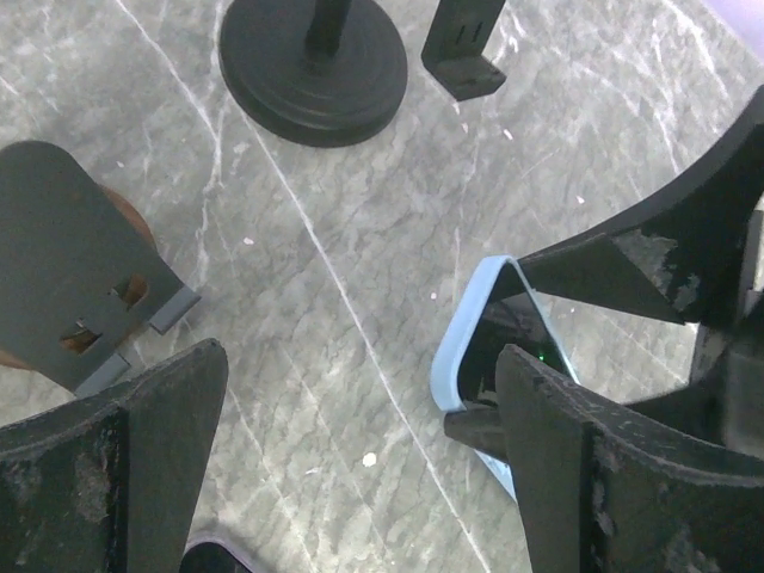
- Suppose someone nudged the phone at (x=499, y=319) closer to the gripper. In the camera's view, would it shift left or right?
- left
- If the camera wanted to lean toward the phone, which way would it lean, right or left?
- right
